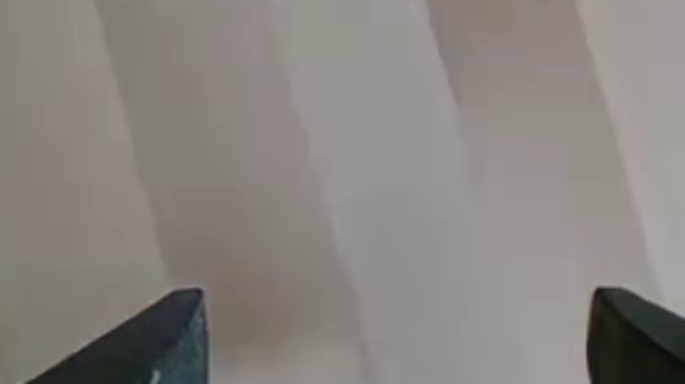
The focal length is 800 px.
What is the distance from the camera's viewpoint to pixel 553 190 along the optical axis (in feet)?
0.81

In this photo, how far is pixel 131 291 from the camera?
223 mm

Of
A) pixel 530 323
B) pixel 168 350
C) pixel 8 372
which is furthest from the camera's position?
pixel 530 323

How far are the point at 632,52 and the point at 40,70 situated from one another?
0.585ft

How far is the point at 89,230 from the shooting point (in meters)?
0.22

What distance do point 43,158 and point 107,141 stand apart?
1.8 centimetres

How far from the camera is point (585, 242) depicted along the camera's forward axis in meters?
0.25

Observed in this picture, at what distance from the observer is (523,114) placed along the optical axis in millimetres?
247

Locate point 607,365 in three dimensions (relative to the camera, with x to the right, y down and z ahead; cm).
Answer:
(3.4, 2.2, 10.5)

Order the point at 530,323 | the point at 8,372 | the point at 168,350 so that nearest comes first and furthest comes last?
the point at 168,350, the point at 8,372, the point at 530,323

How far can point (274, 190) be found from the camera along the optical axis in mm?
232

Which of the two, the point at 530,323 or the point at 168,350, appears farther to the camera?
the point at 530,323

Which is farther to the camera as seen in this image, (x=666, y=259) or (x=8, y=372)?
(x=666, y=259)

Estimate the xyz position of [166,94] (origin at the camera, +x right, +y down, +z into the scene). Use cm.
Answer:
(-5.0, -2.8, 22.8)

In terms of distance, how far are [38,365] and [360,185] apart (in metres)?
0.10

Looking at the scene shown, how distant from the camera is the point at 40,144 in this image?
0.22 meters

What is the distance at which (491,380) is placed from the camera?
0.24 m

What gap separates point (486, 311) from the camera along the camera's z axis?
240 mm

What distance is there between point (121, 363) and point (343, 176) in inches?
6.19

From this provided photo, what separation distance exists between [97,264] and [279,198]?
0.05 m

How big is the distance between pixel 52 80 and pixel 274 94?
0.204ft

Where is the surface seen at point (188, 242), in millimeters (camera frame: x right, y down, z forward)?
(-43, 14, 226)

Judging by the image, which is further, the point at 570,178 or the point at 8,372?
the point at 570,178
